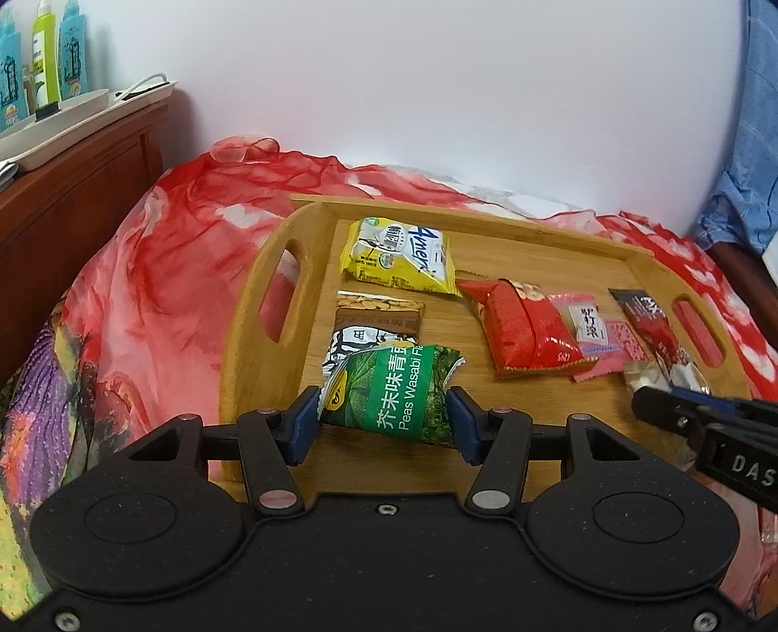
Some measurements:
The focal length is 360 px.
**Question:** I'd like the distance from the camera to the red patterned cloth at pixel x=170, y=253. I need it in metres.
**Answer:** Around 0.272 metres.

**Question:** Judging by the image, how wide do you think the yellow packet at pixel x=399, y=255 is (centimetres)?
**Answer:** Just about 7.8 centimetres.

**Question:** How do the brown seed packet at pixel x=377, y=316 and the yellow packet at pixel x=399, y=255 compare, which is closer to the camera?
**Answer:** Pretty sure it's the brown seed packet.

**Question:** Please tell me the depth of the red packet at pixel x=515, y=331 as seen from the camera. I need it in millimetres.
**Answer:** The depth is 183 millimetres.

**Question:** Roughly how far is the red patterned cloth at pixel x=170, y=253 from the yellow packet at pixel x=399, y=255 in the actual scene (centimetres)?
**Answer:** About 19.8 centimetres apart.

